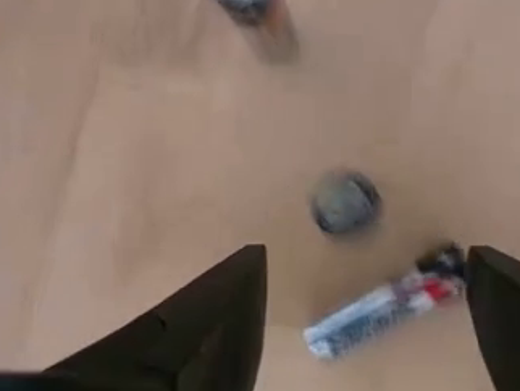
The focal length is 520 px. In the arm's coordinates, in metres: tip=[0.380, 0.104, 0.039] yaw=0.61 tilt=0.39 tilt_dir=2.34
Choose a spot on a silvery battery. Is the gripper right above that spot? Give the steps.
Silvery battery: at (381, 314)
Going straight down, the gripper lands at: (370, 252)
Offset right in the picture ≈ 0.003 m
Offset up in the picture ≈ -0.017 m
Picture right, in the arm's axes = (cos(yaw), sin(yaw)) = (cos(0.61), sin(0.61)) = (0.820, 0.573)
Picture up, in the arm's axes = (-sin(yaw), cos(yaw)) = (-0.573, 0.820)
Move = offset right × picture right + offset up × picture up = 0.003 × (0.820, 0.573) + (-0.017) × (-0.573, 0.820) = (0.012, -0.012) m
Goal = tip + move = (0.380, 0.104) + (0.012, -0.012) = (0.392, 0.092) m
Distance to move = √(0.012² + (-0.012)²) = 0.017 m
Lined up (within 0.02 m)? 0.017 < 0.02, so yes
